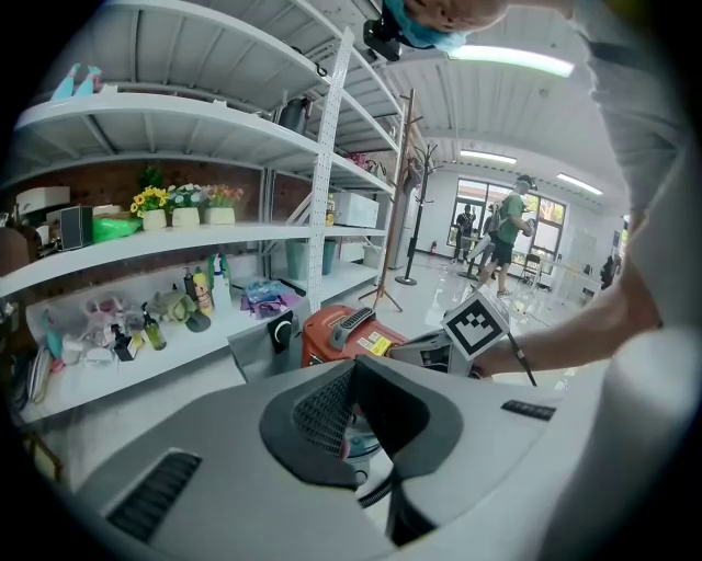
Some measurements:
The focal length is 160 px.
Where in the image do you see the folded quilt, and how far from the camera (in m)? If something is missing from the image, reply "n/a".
n/a
